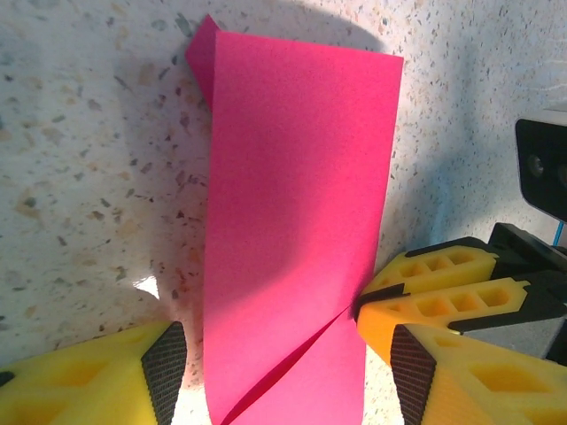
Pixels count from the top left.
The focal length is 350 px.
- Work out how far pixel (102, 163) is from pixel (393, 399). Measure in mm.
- It comes to 231mm.
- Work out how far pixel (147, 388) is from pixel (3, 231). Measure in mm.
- It comes to 42mm.
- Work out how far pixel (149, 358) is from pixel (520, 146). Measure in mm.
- It comes to 173mm.
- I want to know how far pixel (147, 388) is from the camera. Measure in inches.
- It's 2.8in away.
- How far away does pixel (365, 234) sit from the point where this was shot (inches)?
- The camera is 5.7in from pixel (365, 234).
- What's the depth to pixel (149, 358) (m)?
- 0.071m, roughly.
